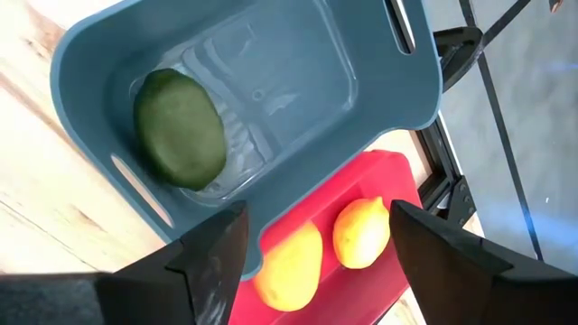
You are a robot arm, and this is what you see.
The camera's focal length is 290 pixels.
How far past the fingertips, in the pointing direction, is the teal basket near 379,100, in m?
0.152 meters
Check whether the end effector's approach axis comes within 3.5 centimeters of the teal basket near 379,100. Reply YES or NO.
NO
